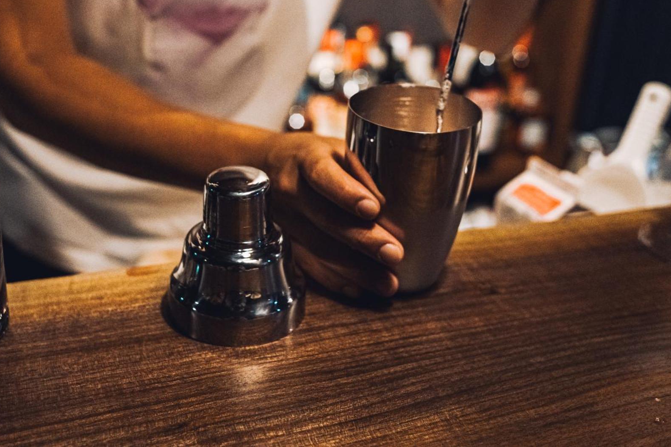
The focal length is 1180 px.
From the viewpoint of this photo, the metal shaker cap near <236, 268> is 69.5 cm away.
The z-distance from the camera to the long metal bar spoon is 74.5 cm.
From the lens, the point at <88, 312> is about 72.8 cm away.
